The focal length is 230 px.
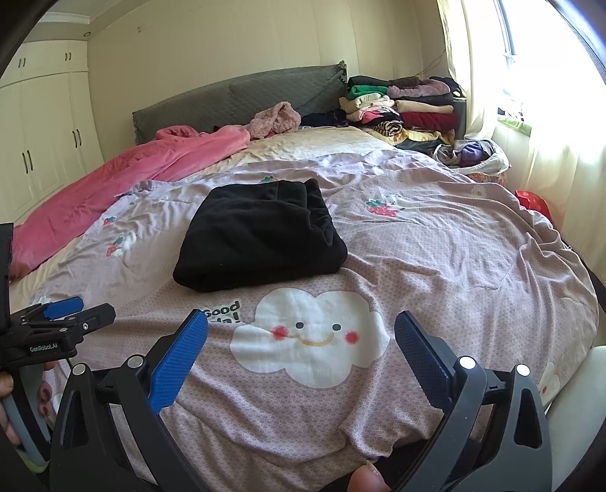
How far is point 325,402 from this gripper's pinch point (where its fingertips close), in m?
0.089

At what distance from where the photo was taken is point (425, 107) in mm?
1322

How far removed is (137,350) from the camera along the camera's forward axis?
0.624 feet

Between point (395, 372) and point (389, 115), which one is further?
point (389, 115)

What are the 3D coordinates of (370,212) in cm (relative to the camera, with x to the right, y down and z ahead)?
(11.7, -6.1, 37.7)

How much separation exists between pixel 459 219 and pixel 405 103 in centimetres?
154.6

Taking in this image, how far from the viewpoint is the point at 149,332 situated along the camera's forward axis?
0.207 m

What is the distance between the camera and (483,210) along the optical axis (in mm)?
327

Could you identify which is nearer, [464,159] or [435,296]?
[435,296]

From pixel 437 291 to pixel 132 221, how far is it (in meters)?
0.646

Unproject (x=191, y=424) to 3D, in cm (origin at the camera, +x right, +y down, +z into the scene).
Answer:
(-9.0, 14.5, 13.4)

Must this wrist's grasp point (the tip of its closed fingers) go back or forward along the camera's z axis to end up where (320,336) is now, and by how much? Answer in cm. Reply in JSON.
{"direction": "forward", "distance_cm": 6.9}

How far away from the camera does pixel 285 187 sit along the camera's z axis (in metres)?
0.376

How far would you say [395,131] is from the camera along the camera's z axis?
1.398 m

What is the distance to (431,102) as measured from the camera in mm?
1326

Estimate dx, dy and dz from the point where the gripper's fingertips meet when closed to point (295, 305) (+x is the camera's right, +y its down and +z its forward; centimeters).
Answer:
(-0.7, 2.0, 9.8)

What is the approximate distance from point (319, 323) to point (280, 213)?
13.5 centimetres

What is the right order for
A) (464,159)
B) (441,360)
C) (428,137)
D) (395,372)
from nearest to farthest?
1. (441,360)
2. (395,372)
3. (464,159)
4. (428,137)

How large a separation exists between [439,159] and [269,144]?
3.601 feet

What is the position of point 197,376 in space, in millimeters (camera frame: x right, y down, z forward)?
(-93, 114, 170)

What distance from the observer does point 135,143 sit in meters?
1.940

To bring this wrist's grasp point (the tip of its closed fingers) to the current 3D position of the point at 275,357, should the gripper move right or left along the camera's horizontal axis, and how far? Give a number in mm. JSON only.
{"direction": "left", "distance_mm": 23}

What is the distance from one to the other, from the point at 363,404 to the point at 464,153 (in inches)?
60.68

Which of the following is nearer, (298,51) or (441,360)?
(441,360)

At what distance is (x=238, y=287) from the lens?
255mm

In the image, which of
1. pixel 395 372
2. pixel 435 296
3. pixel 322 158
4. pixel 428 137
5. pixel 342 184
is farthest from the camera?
pixel 428 137

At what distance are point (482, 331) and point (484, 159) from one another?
4.852 ft
